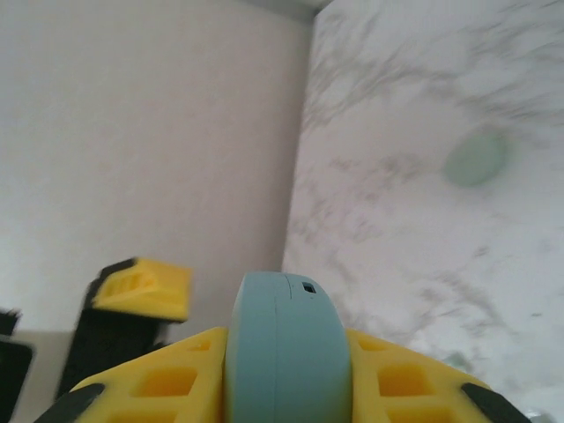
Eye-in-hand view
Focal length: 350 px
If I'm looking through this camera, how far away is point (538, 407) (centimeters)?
roughly 28.2 cm
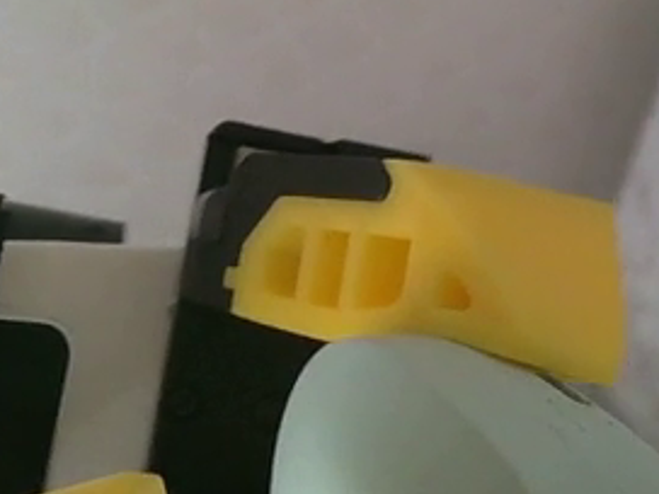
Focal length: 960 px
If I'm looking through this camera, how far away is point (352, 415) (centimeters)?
roughly 10.3 cm
